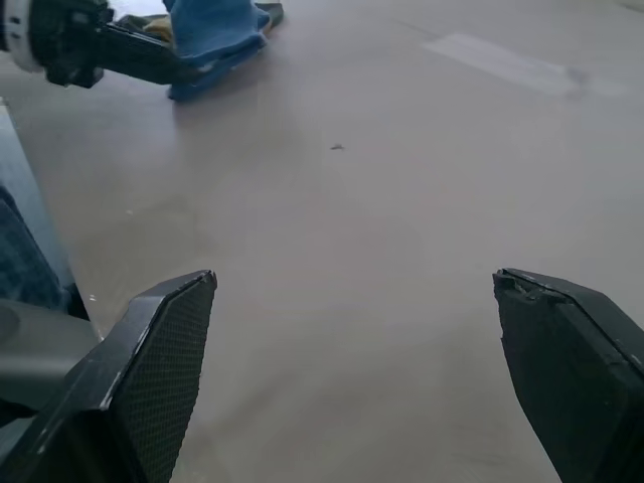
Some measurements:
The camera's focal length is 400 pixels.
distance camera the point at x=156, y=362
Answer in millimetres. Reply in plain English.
Measured from the camera, the point at x=156, y=362 is 67 mm away.

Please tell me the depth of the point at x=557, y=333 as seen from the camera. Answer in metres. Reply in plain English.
Seen from the camera, the point at x=557, y=333 lies at a depth of 0.072 m.

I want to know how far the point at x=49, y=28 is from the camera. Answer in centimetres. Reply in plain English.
The point at x=49, y=28 is at a depth of 27.2 cm.

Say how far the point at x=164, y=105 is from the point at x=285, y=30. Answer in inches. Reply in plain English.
The segment joining the point at x=164, y=105 and the point at x=285, y=30 has a length of 7.2 in.

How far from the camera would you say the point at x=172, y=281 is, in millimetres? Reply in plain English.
The camera sees the point at x=172, y=281 at a depth of 90 mm.

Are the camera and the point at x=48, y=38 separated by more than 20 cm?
Yes.

